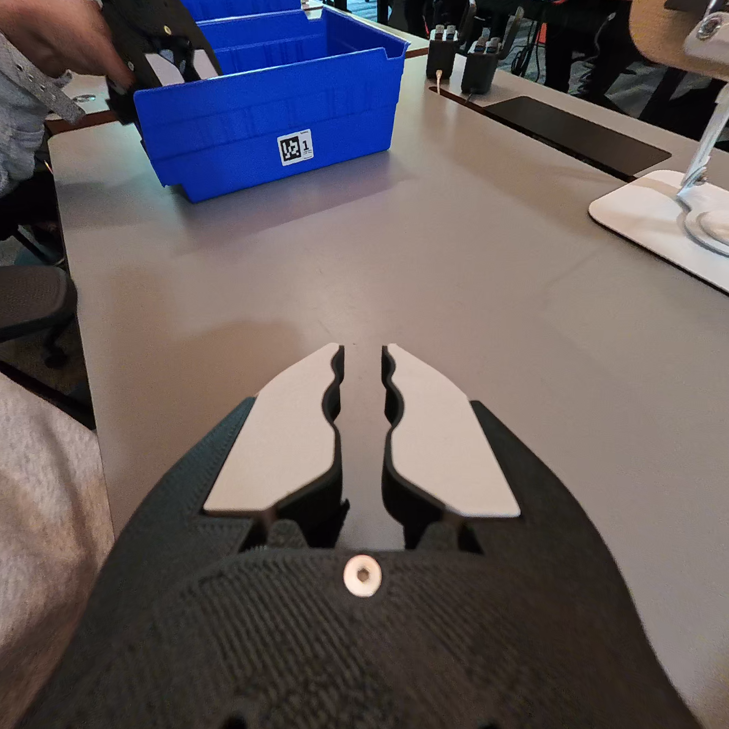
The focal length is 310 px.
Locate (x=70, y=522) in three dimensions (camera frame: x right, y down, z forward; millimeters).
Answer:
(-178, 96, 186)

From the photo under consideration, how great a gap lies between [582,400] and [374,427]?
0.146 metres

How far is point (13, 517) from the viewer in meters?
0.169

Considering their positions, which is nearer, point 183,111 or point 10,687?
point 10,687

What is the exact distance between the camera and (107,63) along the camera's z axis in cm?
28.4

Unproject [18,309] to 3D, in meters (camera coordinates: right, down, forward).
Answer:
(-0.268, -0.043, 0.237)

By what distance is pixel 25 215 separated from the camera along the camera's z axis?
2.512 feet

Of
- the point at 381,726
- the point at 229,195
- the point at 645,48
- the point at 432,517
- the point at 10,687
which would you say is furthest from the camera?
the point at 229,195

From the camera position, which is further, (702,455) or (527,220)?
(527,220)

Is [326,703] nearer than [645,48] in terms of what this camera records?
Yes

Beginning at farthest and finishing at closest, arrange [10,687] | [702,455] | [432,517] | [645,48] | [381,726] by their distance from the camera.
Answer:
[645,48]
[702,455]
[10,687]
[432,517]
[381,726]

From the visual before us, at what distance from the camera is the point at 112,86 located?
0.314 metres

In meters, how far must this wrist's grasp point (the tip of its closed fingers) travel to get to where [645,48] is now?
0.339

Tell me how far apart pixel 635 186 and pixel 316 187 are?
37.1 centimetres

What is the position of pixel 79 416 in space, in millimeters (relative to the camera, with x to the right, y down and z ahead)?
(-786, 144, 843)

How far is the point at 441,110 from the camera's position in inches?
19.12

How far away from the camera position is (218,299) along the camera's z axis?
268 millimetres

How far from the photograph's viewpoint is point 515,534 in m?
0.061

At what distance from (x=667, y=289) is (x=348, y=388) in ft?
0.971

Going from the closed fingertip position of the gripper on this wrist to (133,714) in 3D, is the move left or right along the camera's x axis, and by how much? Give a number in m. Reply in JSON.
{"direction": "left", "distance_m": 0.028}

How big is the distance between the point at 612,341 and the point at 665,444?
8.3cm

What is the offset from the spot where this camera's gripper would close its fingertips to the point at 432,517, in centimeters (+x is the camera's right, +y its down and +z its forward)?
(1.5, 4.1, -7.8)

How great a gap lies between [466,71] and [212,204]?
479 mm

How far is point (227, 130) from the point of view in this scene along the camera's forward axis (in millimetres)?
304

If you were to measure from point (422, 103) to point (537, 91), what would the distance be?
0.210m

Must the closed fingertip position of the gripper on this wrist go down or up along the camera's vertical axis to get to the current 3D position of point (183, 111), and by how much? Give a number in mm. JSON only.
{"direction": "up", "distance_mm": 221}

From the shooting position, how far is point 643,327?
248mm
